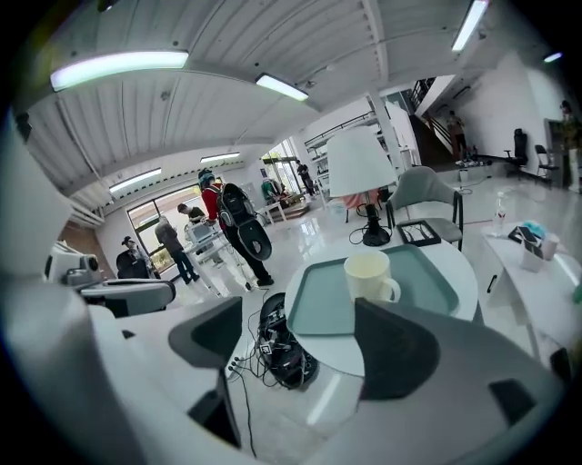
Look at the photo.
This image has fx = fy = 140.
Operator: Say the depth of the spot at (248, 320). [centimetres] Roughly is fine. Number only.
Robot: 116
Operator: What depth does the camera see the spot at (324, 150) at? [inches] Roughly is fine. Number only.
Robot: 134
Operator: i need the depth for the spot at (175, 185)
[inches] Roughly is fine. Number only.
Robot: 131
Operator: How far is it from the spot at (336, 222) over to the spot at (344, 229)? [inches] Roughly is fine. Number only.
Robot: 19
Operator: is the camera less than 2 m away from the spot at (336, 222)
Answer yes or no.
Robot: no
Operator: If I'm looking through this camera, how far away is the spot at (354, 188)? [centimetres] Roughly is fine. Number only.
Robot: 34
